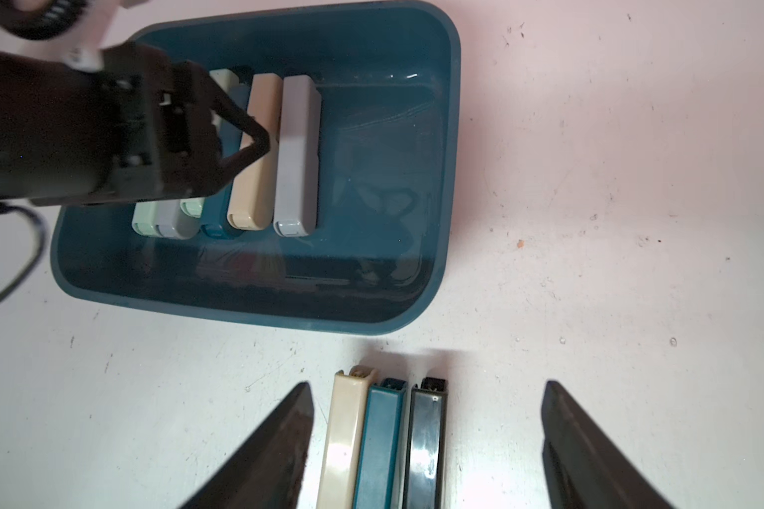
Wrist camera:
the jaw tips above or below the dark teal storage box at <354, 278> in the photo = below
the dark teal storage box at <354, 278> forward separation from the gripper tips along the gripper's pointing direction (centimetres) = 18
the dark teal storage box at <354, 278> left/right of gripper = left
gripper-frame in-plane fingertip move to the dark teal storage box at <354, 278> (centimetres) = left 7; down 10
